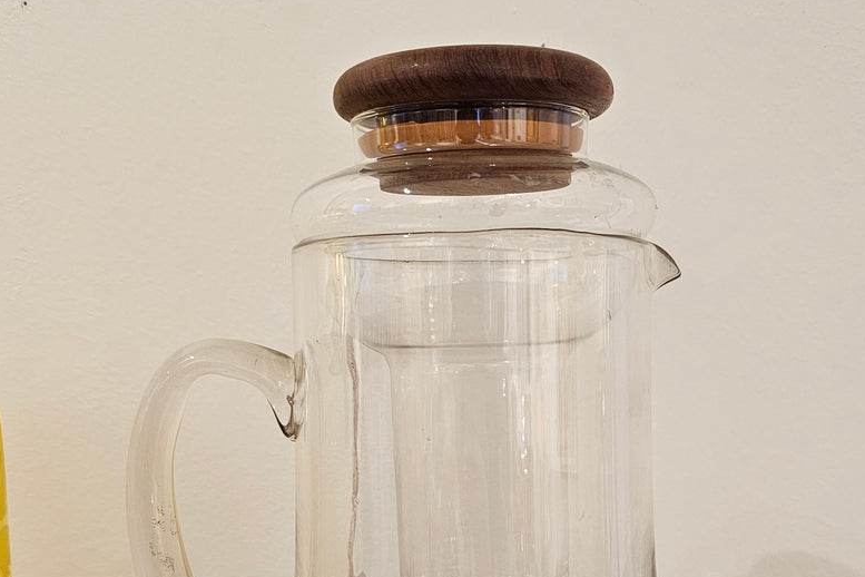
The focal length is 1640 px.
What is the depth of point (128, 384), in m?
0.77
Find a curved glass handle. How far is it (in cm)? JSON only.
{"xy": [163, 560], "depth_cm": 57.3}
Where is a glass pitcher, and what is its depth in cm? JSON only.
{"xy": [453, 502], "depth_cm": 55.2}
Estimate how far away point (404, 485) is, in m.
0.55
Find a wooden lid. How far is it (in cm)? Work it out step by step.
Pixel: (474, 79)
Edge pixels: (337, 81), (609, 77)
Apparent span = √((609 − 337)² + (81 − 77)²) = 272 px
True span ≈ 8.5 cm
Distance = focal length × true span / apparent span = 1640 × 8.5 / 272 = 51.2 cm
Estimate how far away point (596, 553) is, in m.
0.56
